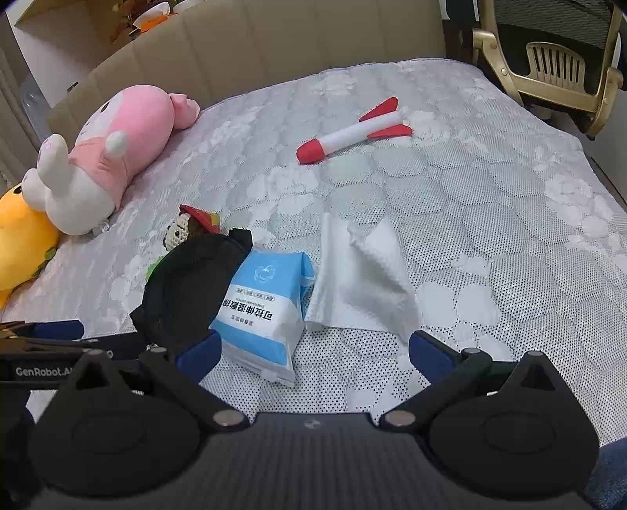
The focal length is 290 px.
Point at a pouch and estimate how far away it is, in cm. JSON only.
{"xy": [188, 286], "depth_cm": 26.8}
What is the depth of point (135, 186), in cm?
53.3
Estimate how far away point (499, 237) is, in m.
0.25
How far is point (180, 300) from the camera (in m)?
0.26
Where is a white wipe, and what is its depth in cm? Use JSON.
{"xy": [361, 283], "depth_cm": 22.6}
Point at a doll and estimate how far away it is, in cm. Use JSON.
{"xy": [184, 232], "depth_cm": 28.7}
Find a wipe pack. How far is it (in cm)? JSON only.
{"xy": [263, 310], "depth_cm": 21.7}
